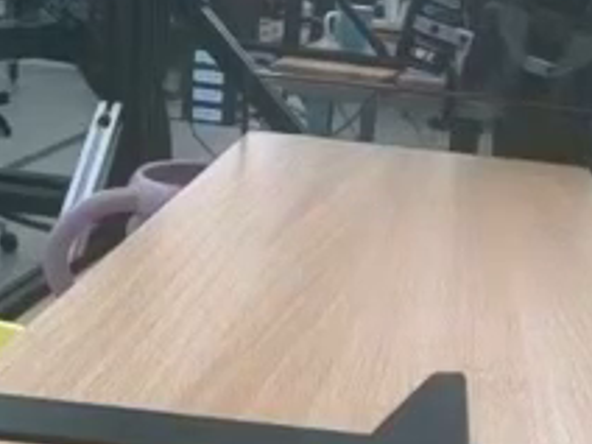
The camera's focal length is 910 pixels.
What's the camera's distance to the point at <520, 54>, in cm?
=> It's roughly 61 cm from the lens.
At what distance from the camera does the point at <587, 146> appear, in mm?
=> I'd say 618 mm.
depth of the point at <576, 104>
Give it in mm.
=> 610 mm.
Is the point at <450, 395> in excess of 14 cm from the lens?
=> No
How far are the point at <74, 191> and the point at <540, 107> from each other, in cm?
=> About 39 cm, straight-line.
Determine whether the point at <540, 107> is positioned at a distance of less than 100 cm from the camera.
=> Yes
